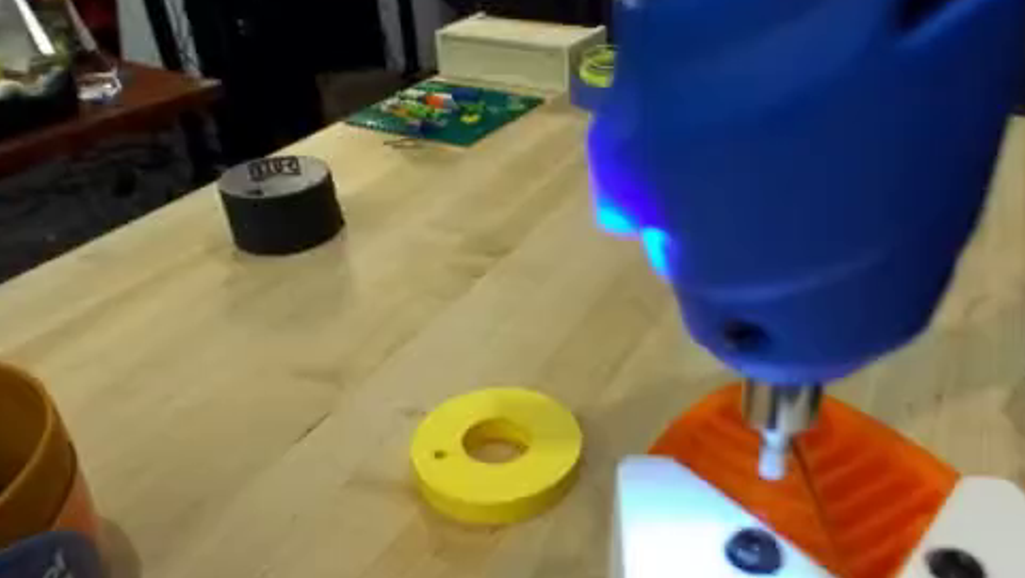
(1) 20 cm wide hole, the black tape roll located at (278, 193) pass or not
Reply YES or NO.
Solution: YES
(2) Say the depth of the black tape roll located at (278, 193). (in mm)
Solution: 594
